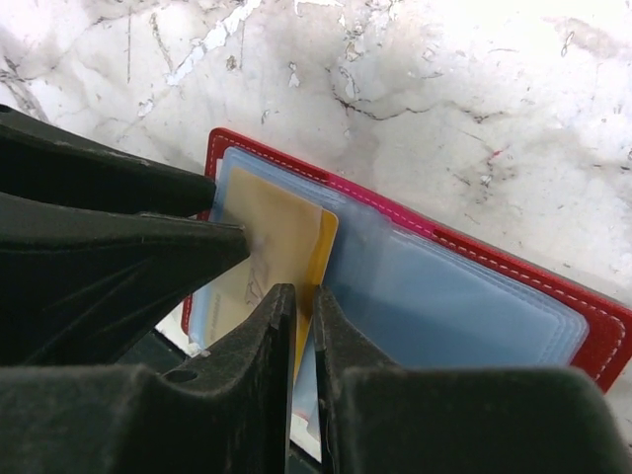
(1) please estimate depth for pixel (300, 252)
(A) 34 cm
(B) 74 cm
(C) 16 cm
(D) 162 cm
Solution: (C) 16 cm
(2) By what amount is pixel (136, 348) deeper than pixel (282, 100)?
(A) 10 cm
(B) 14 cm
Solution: (A) 10 cm
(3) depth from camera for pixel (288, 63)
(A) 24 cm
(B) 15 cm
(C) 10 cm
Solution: (B) 15 cm
